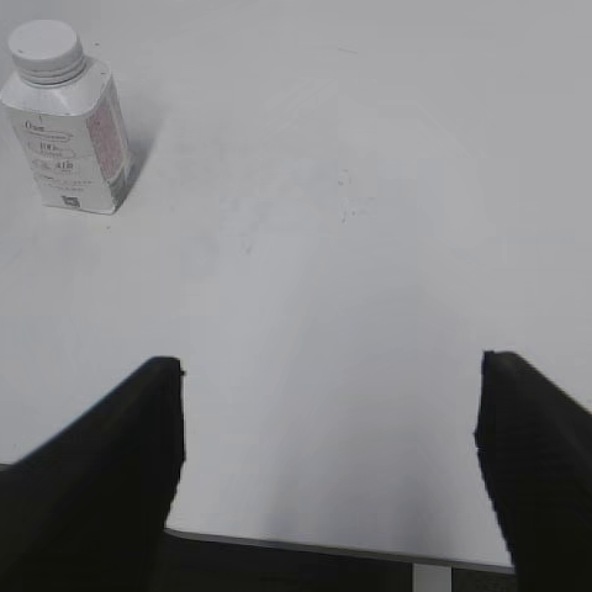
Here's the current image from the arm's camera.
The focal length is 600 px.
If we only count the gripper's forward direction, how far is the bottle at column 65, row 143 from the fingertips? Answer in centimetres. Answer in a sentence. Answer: The forward distance from the fingertips along the approach axis to the bottle at column 65, row 143 is 29.2 centimetres.
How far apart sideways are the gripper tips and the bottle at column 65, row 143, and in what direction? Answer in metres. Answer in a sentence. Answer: The off-center distance of the bottle at column 65, row 143 from the gripper centerline is 0.166 metres left.
